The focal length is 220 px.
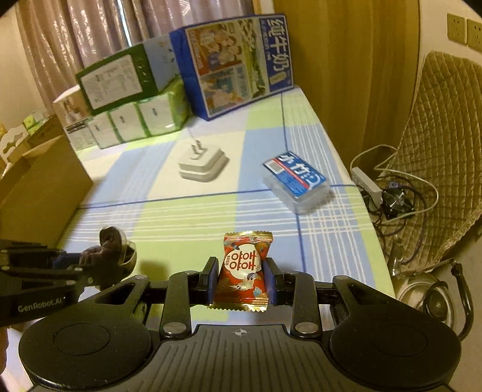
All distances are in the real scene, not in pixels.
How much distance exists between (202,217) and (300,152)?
0.191m

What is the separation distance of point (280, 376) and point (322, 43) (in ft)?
2.366

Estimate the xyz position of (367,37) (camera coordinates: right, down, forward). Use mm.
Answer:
(387, -519, 451)

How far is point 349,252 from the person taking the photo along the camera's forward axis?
0.222 meters

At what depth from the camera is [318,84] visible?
0.589m

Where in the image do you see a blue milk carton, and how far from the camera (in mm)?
[235, 60], 426 mm

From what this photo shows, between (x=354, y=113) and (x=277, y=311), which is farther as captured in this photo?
(x=354, y=113)

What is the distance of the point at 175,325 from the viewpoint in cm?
5.9

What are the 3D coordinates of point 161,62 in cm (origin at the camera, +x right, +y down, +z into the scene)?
(-17.8, -33.0, 41.0)

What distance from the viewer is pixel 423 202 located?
537mm

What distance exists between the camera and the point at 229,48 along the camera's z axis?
0.402 metres

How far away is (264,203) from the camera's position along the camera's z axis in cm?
29.2

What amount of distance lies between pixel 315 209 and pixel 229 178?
0.137 metres

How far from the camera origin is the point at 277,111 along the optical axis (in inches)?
18.52

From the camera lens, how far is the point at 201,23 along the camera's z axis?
335 mm

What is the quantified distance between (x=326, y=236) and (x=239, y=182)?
5.80 inches

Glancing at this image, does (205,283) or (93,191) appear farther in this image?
(93,191)

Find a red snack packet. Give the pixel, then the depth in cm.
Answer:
(244, 269), 13.5 cm

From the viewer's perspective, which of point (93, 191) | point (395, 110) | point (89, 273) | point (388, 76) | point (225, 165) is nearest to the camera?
point (89, 273)
